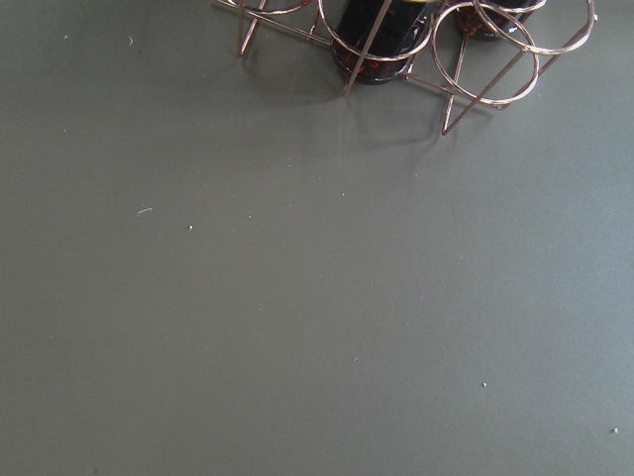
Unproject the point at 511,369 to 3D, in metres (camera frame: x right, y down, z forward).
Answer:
(0.148, 0.098, 0.350)

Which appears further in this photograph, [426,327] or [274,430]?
[426,327]

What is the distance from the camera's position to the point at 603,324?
0.374 m

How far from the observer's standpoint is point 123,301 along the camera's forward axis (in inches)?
12.20

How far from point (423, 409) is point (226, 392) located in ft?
0.460

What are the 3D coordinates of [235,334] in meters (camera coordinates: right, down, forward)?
(-0.057, 0.065, 0.319)

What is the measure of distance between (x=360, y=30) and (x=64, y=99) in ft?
0.720

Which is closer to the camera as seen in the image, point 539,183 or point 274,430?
point 274,430

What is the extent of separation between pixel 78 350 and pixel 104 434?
56mm

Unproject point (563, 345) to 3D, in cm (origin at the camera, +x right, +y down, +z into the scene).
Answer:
(19.4, 8.3, 36.3)

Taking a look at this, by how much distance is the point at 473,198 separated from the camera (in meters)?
0.378

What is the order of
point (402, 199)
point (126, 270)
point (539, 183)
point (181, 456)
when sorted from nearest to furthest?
1. point (181, 456)
2. point (126, 270)
3. point (402, 199)
4. point (539, 183)

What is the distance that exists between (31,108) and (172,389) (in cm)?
22.3

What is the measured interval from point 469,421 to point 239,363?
172 millimetres

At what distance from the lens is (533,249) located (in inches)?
14.89

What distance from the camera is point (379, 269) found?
34.9 cm

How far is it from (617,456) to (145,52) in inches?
18.81

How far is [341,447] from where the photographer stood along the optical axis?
0.314m

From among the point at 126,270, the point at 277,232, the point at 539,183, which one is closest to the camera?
the point at 126,270

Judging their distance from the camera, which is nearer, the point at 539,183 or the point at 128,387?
the point at 128,387

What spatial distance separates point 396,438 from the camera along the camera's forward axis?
0.322 m

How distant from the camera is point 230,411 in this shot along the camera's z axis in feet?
1.006

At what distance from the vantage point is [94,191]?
323 millimetres
